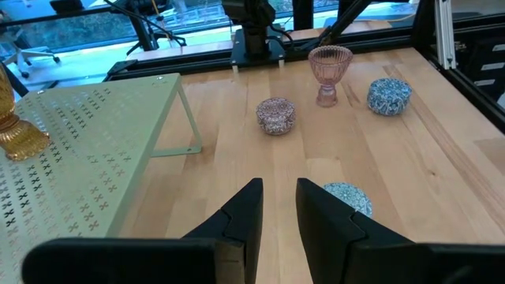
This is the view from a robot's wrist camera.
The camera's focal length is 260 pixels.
how far to the blue holder seen at (x=390, y=91) from the fingertips
(Unit: m) Roughly is fine.
About 0.38m.
